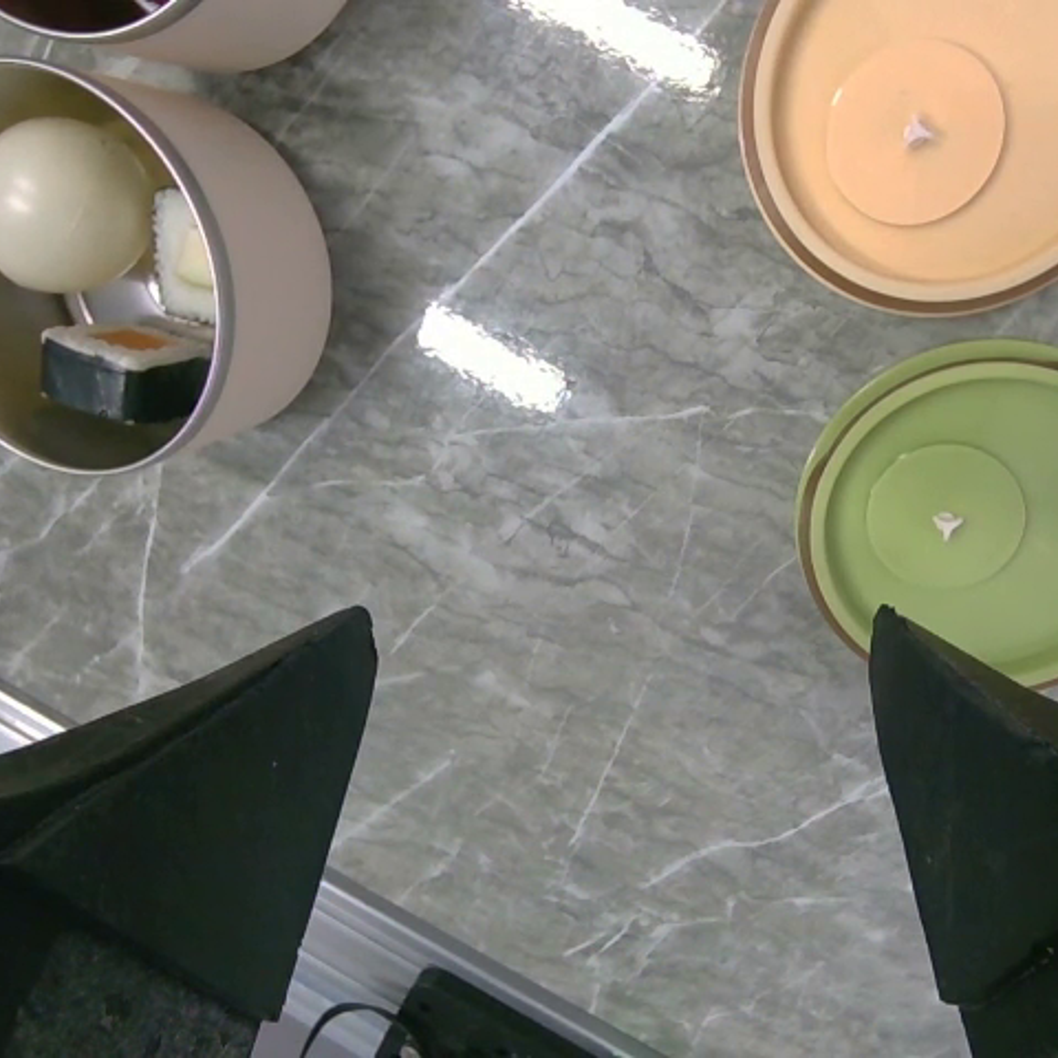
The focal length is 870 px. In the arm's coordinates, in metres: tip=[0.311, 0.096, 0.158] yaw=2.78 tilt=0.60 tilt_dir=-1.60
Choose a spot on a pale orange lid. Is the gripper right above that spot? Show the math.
Pale orange lid: at (946, 155)
Going straight down, the gripper lands at: (732, 446)
Offset right in the picture ≈ 0.058 m
Offset up in the picture ≈ 0.087 m
Picture right, in the arm's axes = (cos(yaw), sin(yaw)) = (cos(2.78), sin(2.78)) = (-0.935, 0.354)
Picture up, in the arm's axes = (-sin(yaw), cos(yaw)) = (-0.354, -0.935)
Move = offset right · picture right + offset up · picture up = 0.058 · (-0.935, 0.354) + 0.087 · (-0.354, -0.935) = (-0.085, -0.061) m
Target = tip + move = (0.311, 0.096) + (-0.085, -0.061) = (0.226, 0.035) m
Distance to move = √((-0.085)² + (-0.061)²) = 0.105 m
Lined up (within 0.02 m)? 0.105 ≥ 0.02, so no
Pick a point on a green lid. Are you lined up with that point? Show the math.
Green lid: at (995, 497)
Going straight down, the gripper lands at: (732, 446)
Offset right in the picture ≈ 0.081 m
Offset up in the picture ≈ -0.009 m
Picture right, in the arm's axes = (cos(yaw), sin(yaw)) = (cos(2.78), sin(2.78)) = (-0.935, 0.354)
Picture up, in the arm's axes = (-sin(yaw), cos(yaw)) = (-0.354, -0.935)
Move = offset right · picture right + offset up · picture up = 0.081 · (-0.935, 0.354) + (-0.009) · (-0.354, -0.935) = (-0.073, 0.037) m
Target = tip + move = (0.311, 0.096) + (-0.073, 0.037) = (0.238, 0.133) m
Distance to move = √((-0.073)² + 0.037²) = 0.082 m
Lined up (within 0.02 m)? 0.082 ≥ 0.02, so no
